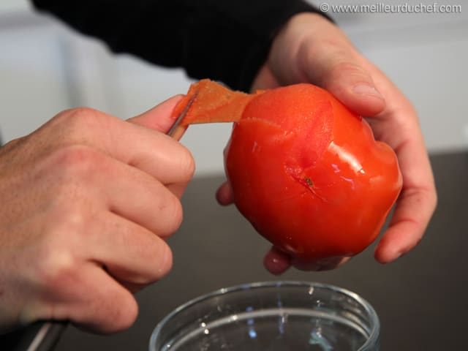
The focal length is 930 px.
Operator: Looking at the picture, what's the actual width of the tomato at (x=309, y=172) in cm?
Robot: ~7.1 cm
